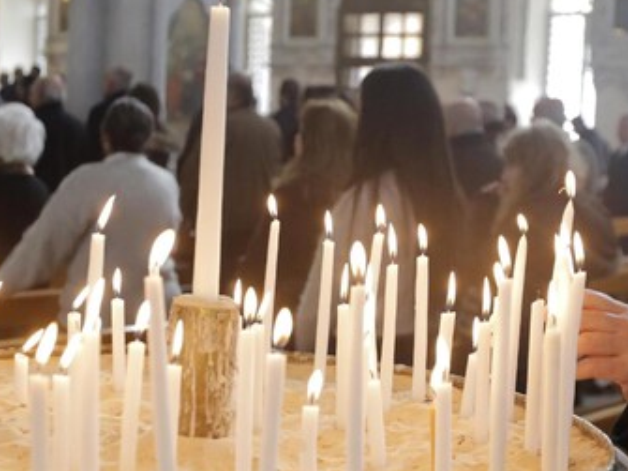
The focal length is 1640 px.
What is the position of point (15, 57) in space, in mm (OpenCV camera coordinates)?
(-4940, -2946, 27450)

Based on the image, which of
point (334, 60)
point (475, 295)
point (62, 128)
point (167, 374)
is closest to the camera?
point (167, 374)

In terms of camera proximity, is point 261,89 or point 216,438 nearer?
point 216,438

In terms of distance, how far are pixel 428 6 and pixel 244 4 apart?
311cm

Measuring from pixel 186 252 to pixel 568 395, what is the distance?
21.0 feet

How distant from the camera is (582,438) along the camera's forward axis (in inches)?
66.5

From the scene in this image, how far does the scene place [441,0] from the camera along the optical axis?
2199cm

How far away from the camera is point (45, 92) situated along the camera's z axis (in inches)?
418

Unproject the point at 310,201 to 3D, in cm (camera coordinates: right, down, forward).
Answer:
(-1, -10, 503)

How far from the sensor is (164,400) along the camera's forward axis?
4.10 ft

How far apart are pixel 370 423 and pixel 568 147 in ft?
12.8

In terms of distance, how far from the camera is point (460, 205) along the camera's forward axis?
15.1 ft

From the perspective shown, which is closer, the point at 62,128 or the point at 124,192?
the point at 124,192

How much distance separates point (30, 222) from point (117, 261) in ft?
2.85

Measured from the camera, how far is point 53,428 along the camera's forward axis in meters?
1.41

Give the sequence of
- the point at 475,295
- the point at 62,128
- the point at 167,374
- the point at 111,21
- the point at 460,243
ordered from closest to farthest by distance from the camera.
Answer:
1. the point at 167,374
2. the point at 460,243
3. the point at 475,295
4. the point at 62,128
5. the point at 111,21

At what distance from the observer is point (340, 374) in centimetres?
176

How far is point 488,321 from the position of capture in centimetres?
173

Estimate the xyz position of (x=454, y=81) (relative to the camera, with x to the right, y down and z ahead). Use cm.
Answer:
(188, -205, 2197)

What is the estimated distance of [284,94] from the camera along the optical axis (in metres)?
11.3

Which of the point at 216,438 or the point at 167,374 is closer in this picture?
the point at 167,374

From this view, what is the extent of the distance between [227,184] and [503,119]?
3.71 m

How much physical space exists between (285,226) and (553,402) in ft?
12.1
